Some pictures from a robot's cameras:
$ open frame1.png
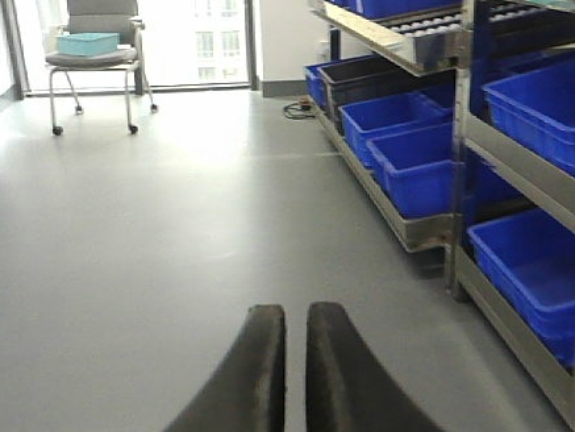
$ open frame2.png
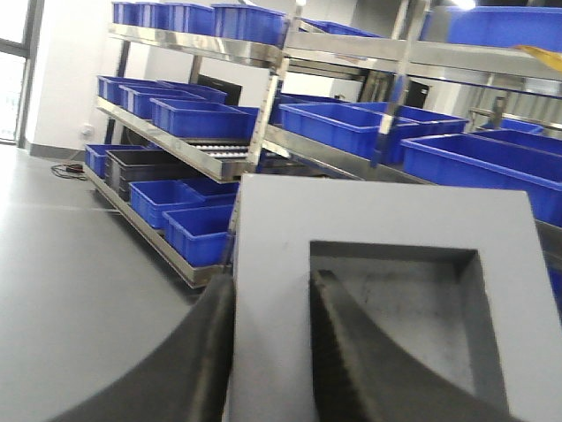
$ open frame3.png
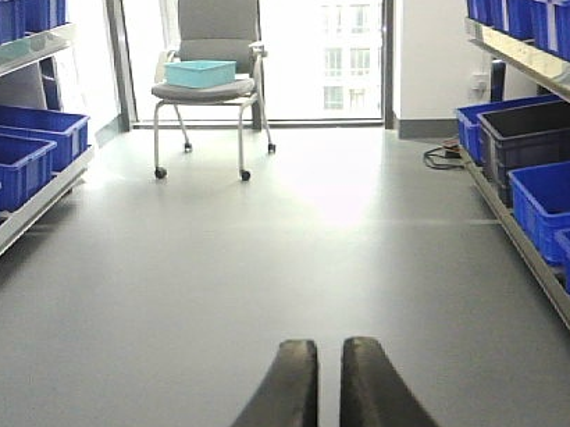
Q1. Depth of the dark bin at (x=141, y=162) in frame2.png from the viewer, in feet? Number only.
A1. 10.2

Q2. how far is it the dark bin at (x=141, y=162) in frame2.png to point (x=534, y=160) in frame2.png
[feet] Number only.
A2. 8.1

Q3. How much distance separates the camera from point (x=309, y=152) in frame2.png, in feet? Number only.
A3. 5.8

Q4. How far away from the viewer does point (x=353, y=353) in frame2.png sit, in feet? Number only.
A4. 0.3

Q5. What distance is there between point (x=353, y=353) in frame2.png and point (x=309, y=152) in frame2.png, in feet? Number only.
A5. 5.6

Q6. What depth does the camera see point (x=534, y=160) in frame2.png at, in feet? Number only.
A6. 4.8

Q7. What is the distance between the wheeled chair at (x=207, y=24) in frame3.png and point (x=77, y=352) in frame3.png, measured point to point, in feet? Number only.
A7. 7.4

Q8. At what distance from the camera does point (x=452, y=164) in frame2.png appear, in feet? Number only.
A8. 4.2

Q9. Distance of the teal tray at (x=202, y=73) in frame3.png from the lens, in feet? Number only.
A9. 11.2

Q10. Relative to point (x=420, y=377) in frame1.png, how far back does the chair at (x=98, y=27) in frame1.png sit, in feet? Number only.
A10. 8.0

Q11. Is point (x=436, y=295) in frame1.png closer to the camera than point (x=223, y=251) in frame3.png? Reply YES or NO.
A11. YES

